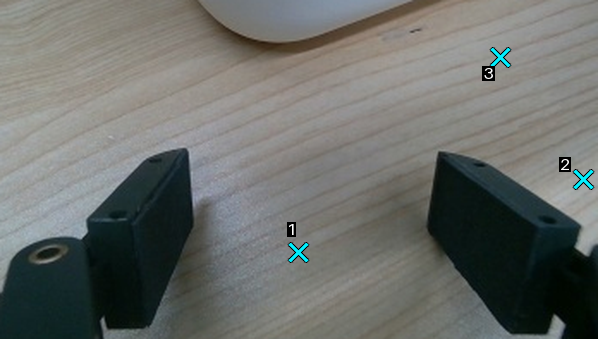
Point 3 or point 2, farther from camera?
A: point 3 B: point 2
A
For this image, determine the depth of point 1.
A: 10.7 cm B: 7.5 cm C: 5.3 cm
A
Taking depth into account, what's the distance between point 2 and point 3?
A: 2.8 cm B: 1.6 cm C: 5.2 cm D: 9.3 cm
C
